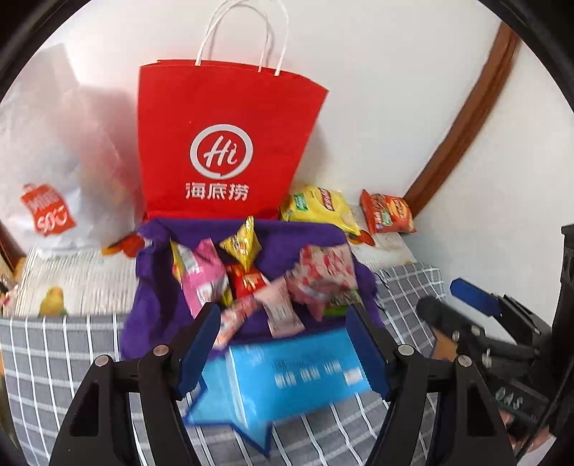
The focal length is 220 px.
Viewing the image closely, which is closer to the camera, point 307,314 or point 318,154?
point 307,314

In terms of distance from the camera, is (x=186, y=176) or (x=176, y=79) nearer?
(x=176, y=79)

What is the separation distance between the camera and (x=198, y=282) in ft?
0.782

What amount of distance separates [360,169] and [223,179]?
350 millimetres

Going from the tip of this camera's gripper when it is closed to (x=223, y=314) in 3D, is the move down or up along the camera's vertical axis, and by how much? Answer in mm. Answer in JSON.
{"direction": "down", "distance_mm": 48}

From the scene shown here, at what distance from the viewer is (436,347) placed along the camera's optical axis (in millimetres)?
337

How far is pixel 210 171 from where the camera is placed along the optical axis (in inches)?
11.18

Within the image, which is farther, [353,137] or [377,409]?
[353,137]

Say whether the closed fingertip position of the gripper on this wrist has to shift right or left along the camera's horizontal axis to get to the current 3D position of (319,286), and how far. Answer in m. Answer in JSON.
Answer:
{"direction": "right", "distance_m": 0.048}

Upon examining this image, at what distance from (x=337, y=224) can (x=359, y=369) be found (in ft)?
0.963

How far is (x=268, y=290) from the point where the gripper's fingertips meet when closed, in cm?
16.7

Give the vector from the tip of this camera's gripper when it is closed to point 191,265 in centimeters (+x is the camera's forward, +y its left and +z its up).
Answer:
(11.3, 10.6, 1.5)

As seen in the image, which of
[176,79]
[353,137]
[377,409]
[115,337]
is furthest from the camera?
[353,137]

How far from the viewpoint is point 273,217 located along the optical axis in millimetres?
386

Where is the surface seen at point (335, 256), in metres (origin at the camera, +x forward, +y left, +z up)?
(0.300, -0.072, -0.010)

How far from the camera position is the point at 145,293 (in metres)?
0.225

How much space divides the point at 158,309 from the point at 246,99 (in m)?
0.270

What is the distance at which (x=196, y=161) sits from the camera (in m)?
0.264

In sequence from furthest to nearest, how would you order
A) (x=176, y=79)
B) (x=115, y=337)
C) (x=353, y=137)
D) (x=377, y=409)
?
(x=353, y=137) → (x=377, y=409) → (x=115, y=337) → (x=176, y=79)

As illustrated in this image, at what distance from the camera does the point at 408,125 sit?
1.322 feet

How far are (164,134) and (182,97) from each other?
0.054 metres

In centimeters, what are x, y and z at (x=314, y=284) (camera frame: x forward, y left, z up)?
(28.1, -4.0, -4.6)

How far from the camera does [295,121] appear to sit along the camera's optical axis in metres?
0.252

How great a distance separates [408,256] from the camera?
0.515 metres

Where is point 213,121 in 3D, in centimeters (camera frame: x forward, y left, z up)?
(22.7, 8.3, 15.5)

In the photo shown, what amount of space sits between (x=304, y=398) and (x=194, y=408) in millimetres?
128

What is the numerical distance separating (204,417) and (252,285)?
185 mm
